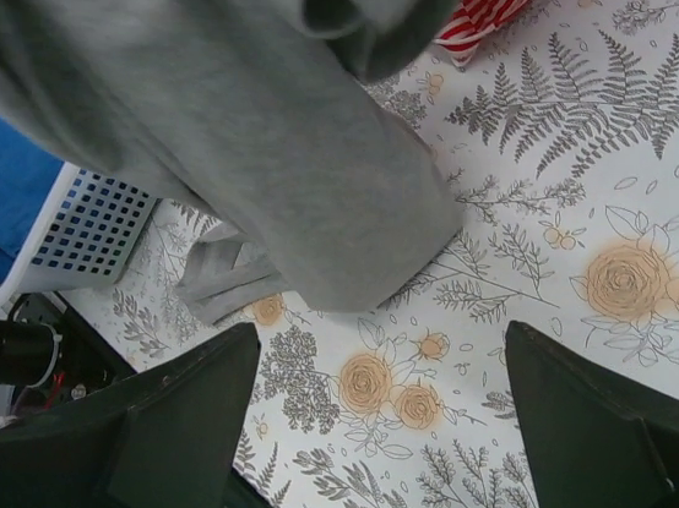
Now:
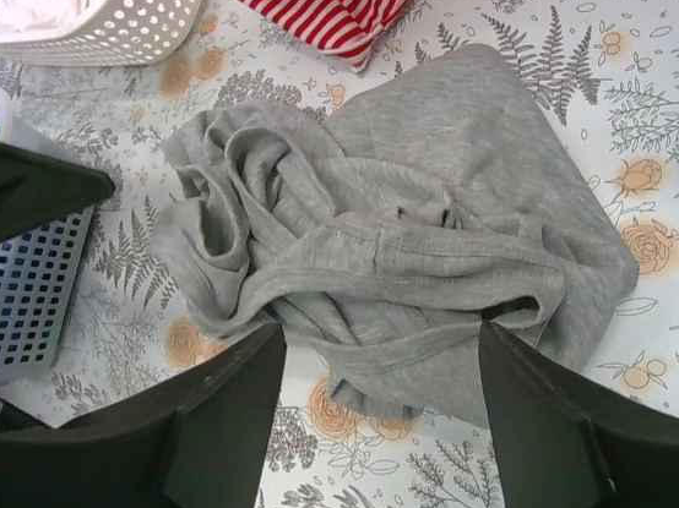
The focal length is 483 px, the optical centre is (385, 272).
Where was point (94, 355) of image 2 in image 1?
[154, 282]
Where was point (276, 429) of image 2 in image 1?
[303, 390]
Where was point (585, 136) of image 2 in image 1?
[678, 174]
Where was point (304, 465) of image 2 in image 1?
[322, 431]
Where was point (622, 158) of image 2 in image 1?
out of view
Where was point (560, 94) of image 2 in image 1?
[662, 127]
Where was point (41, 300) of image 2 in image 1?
[119, 220]
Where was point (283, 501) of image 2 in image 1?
[295, 459]
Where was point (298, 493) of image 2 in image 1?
[310, 456]
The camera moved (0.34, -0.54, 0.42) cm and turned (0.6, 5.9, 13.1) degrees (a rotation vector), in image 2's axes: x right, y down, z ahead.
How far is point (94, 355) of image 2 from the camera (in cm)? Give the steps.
In image 1: (154, 282)
Lens distortion: small
With the camera's turn undone = (154, 282) rotated by (-0.6, -5.9, -13.1) degrees = (99, 349)
Shift in y = 349 − 355 = -6 px, too small to triangulate
Estimated depth ≈ 42.4 cm
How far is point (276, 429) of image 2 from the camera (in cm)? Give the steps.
In image 1: (303, 390)
Lens distortion: small
With the camera's turn undone = (303, 390) rotated by (-0.6, -5.9, -13.1) degrees = (281, 419)
Shift in y = 419 − 429 = -10 px
Pixels from centre = 419 − 272 = 147 px
Depth = (focal length × move down − pixels from centre × move ahead) ÷ shift = (483 × (-0.54) − 147 × 0.42) ÷ (-10) = (-260.82 − 61.74) ÷ (-10) = -322.56 ÷ (-10) = 32.3 cm
